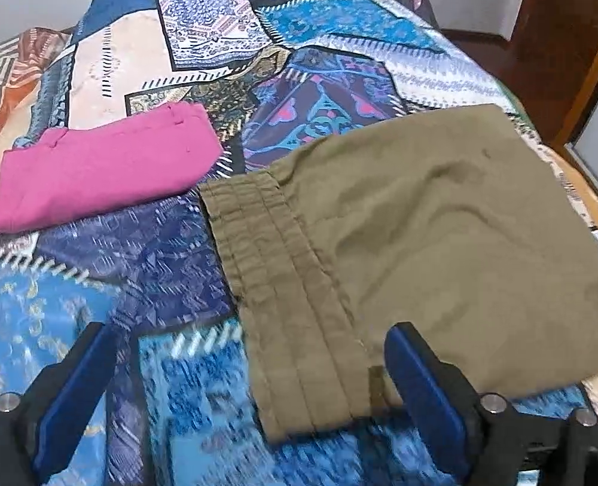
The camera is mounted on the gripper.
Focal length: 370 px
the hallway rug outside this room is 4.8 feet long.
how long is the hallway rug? the hallway rug is 4.8 feet long.
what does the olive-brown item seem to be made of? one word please fabric
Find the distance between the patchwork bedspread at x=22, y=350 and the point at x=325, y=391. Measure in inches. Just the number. 8.2
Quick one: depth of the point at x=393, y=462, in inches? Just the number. 5.8
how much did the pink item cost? can't tell from the photo
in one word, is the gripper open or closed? open
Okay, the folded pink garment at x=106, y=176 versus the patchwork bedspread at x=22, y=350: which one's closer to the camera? patchwork bedspread
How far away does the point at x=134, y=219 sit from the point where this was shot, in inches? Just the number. 11.2
